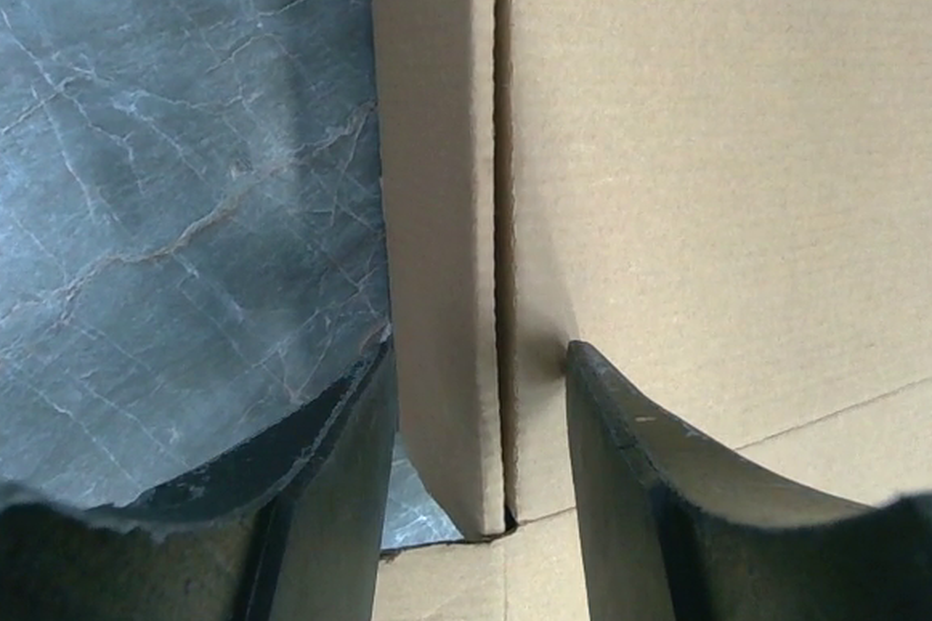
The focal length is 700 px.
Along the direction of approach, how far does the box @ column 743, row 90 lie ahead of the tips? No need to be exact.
Roughly 0.05 metres ahead of the tips.
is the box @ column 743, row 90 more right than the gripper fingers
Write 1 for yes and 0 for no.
1
